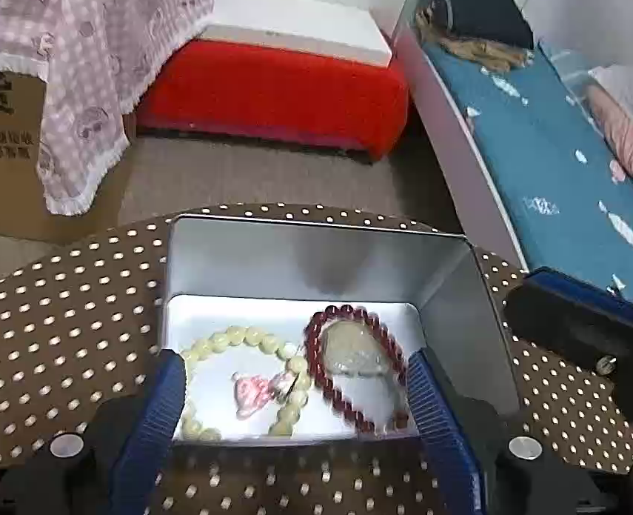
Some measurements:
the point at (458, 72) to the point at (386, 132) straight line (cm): 30.4
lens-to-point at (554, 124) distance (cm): 115.0
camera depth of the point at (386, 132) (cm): 136.6
